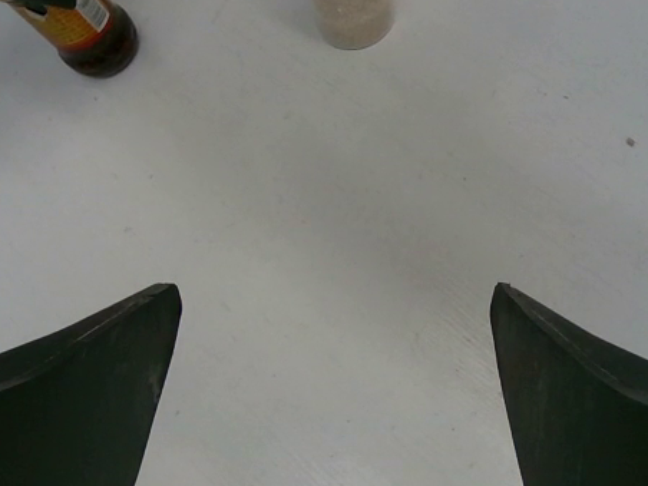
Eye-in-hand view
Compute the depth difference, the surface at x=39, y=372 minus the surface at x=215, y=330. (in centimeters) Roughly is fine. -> -31 centimetres
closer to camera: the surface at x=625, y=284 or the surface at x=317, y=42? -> The surface at x=625, y=284
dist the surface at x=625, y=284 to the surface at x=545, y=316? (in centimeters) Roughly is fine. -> 28 centimetres
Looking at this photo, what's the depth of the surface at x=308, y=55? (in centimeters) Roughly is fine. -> 45 centimetres
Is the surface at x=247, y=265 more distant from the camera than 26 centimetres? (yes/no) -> Yes
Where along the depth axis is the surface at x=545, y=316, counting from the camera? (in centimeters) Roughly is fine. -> 12 centimetres
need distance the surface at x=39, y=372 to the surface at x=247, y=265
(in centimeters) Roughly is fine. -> 32 centimetres
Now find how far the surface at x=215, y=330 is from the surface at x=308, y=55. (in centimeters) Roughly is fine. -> 23 centimetres
